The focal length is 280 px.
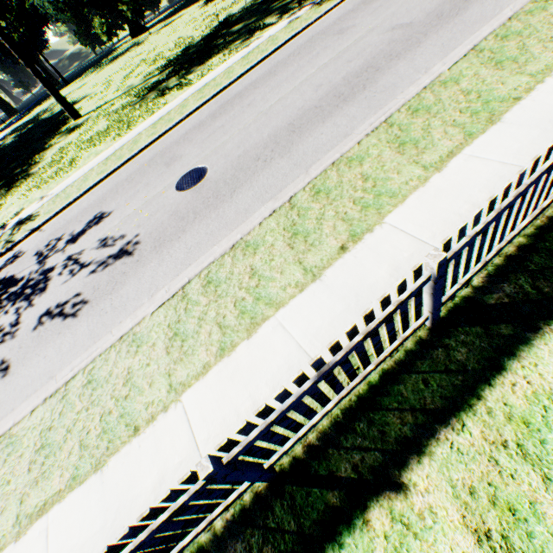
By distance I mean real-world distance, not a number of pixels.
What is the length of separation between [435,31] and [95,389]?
11.6m

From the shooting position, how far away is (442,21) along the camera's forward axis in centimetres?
764

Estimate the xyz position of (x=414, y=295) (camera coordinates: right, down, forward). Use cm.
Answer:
(126, 17, 253)

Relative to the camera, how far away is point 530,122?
430 centimetres

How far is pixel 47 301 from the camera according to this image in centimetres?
728

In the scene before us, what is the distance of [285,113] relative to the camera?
26.8ft

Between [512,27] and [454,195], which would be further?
[512,27]

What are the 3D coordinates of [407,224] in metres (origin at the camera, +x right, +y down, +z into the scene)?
(1.95, -0.78, 4.12)

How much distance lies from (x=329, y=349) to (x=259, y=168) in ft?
19.1

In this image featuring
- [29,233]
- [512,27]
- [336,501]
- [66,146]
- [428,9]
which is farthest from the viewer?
[66,146]

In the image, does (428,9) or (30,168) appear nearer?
(428,9)

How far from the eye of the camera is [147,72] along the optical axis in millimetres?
23531

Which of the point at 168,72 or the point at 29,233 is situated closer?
the point at 29,233

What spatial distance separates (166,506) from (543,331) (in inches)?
153

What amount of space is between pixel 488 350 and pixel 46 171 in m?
22.2

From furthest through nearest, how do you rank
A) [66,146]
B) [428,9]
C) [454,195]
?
[66,146] → [428,9] → [454,195]

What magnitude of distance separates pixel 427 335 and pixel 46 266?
34.3ft

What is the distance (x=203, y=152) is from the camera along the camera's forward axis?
8.90 m

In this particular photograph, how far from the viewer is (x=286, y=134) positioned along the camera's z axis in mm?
7414

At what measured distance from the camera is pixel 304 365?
11.5 ft

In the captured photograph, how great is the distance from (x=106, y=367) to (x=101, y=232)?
5.23 metres

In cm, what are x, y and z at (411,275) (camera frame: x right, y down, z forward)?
(117, -1, 239)

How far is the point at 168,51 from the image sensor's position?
82.8ft
